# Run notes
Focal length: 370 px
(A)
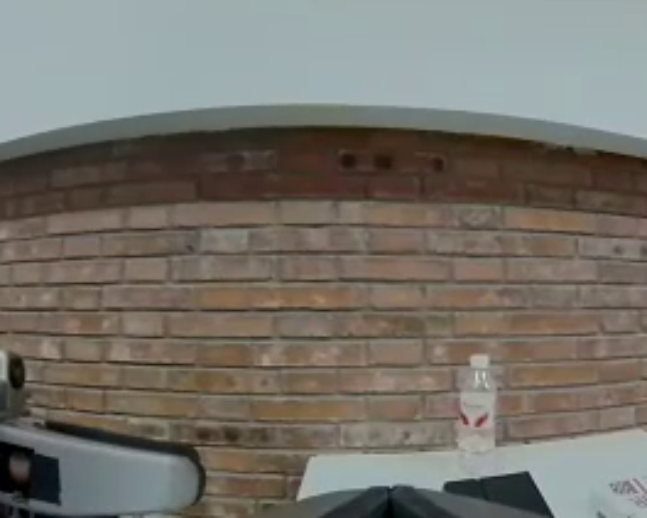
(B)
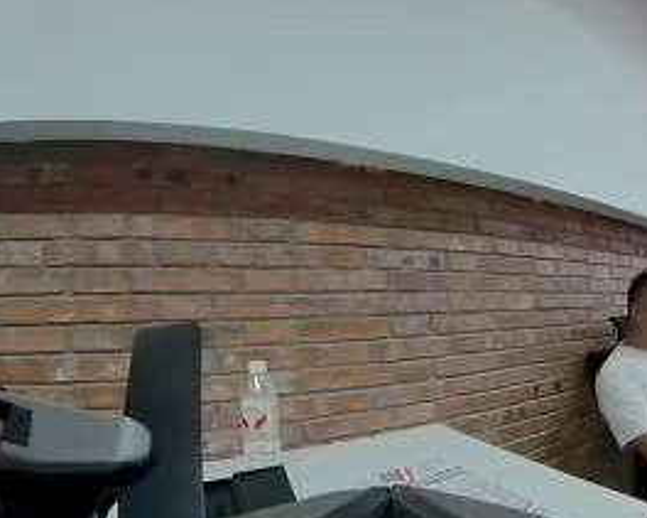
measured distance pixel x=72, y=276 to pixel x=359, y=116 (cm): 70.8
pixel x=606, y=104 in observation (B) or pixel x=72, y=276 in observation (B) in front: pixel x=72, y=276 in observation (B)
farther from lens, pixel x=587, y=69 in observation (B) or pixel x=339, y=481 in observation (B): pixel x=587, y=69 in observation (B)
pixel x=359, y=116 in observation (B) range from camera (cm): 82.8
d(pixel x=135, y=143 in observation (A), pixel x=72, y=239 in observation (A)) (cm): 27.3
